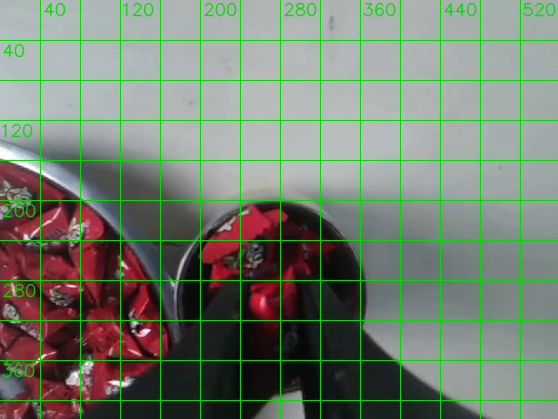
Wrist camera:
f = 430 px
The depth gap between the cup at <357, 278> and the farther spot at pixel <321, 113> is 7.3 cm.
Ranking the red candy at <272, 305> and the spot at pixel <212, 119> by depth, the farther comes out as the spot at pixel <212, 119>.
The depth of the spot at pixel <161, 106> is 22.3 cm.
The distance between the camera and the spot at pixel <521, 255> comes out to 23.1 cm.
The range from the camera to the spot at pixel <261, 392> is 9.8 cm.
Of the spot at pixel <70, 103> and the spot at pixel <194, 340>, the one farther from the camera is the spot at pixel <70, 103>.
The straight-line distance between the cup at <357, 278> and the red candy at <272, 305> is 6.1 cm.
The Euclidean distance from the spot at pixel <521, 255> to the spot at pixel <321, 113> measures 13.0 cm.
